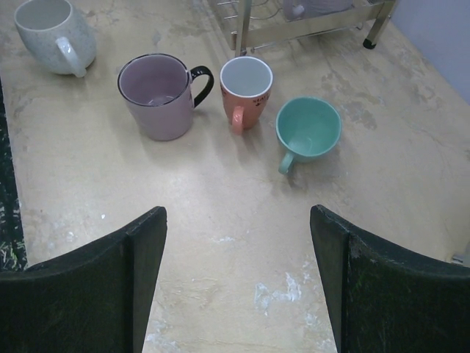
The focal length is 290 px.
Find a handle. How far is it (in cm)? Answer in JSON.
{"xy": [284, 167], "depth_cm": 36.4}
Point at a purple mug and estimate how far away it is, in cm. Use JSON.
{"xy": [154, 82], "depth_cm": 40.8}
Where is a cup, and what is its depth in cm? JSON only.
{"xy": [56, 34], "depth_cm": 39.4}
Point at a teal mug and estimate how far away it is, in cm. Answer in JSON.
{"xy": [307, 123], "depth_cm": 42.1}
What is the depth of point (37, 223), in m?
0.368
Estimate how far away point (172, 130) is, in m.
0.403
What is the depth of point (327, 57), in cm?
51.4
